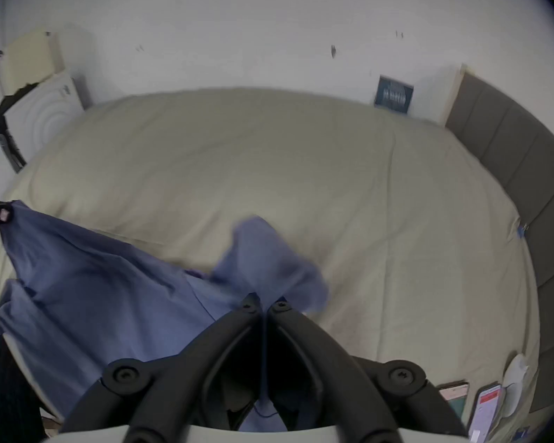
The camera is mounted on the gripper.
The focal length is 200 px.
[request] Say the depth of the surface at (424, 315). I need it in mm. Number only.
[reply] 202
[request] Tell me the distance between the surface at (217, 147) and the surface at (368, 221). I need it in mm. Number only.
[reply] 330
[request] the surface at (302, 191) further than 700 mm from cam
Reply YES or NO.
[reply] NO
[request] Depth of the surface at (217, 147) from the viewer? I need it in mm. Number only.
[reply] 393
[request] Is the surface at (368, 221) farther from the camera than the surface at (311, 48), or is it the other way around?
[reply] surface at (311, 48)
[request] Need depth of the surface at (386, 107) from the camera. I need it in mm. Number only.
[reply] 735
